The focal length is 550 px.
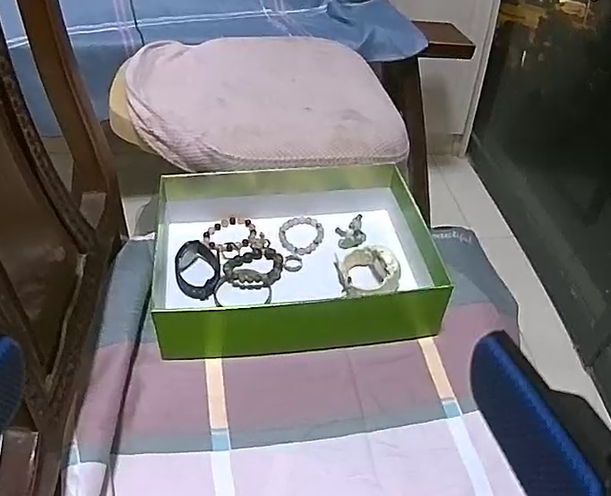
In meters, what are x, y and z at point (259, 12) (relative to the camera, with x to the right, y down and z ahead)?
(-0.095, -0.514, 1.123)

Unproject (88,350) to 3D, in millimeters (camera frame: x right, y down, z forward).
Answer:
(-196, 98, 472)

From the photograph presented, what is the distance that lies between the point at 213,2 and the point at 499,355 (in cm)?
115.0

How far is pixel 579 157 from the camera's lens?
111.4 cm

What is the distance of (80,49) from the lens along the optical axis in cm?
95.3

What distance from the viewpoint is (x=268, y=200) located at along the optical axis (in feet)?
2.12

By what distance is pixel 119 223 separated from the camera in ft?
1.86

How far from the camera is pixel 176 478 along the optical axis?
1.367 ft

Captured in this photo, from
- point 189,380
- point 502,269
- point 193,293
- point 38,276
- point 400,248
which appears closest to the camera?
point 38,276

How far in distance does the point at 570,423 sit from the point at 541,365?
108.8cm

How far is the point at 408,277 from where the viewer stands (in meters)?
0.60

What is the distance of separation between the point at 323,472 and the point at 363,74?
2.015 feet

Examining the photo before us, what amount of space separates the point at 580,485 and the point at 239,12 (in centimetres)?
118.6

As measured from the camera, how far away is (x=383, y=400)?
490mm

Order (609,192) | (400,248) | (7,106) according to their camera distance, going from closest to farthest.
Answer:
1. (7,106)
2. (400,248)
3. (609,192)

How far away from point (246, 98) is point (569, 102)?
31.85 inches

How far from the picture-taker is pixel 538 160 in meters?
1.28

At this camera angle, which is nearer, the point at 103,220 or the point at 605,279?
the point at 103,220

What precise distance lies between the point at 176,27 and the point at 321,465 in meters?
0.93

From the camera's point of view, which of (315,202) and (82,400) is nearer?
(82,400)

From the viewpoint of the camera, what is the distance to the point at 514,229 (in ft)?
4.50

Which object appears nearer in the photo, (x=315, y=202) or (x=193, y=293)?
(x=193, y=293)

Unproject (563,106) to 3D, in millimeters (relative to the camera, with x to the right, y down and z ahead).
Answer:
(609, -309, 1152)
